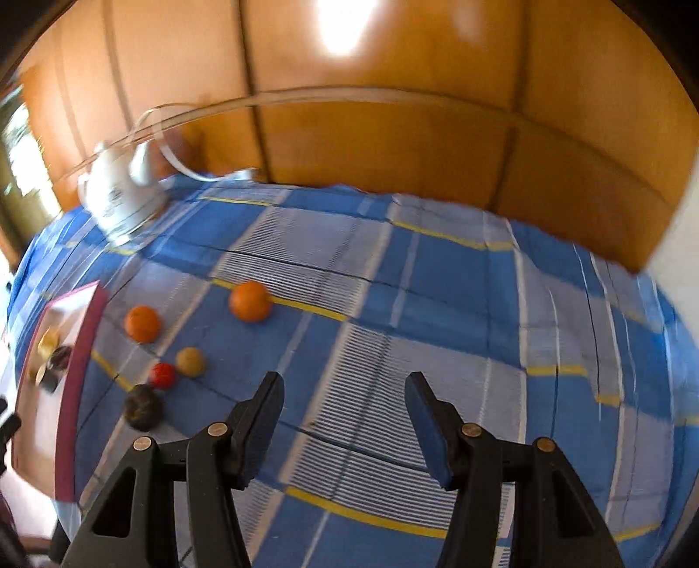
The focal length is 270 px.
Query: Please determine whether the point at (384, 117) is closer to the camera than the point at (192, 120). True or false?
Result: True
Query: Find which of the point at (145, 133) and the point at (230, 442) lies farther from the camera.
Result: The point at (145, 133)
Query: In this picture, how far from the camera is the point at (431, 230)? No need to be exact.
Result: 32 cm
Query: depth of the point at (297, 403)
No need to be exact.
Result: 20 cm
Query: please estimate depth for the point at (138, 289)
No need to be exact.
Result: 28 cm
